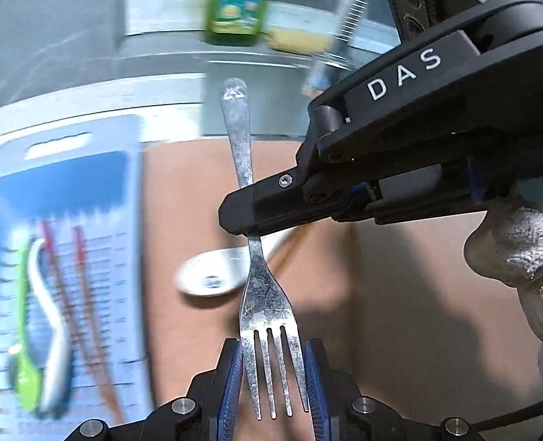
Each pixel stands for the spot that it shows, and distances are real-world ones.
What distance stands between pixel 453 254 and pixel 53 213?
0.44 metres

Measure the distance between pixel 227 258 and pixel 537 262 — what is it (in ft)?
0.71

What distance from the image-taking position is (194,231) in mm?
273

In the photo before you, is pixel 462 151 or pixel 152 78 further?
pixel 152 78

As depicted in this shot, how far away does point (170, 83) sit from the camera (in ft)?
1.37

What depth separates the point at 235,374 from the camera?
9.3 cm

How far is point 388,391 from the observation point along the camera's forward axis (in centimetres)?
20.1

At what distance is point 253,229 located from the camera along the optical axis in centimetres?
14.7

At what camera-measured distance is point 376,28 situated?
0.57 meters

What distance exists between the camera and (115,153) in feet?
0.82

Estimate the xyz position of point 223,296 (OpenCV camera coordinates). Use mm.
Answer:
(-38, 59, 236)

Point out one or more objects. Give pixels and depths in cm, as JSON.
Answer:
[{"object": "tray", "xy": [44, 145], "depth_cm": 24.3}, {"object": "steel fork", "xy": [264, 296], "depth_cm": 13.2}, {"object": "green spoon", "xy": [28, 385], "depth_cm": 15.8}]

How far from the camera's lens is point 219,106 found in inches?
15.01

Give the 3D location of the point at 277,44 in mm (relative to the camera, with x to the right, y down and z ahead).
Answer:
(8, -283, 435)

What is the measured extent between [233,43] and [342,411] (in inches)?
19.28

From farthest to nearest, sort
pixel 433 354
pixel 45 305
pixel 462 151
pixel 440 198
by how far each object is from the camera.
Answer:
pixel 433 354
pixel 45 305
pixel 440 198
pixel 462 151

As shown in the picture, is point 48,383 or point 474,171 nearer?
point 474,171

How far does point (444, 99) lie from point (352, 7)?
25.0 centimetres
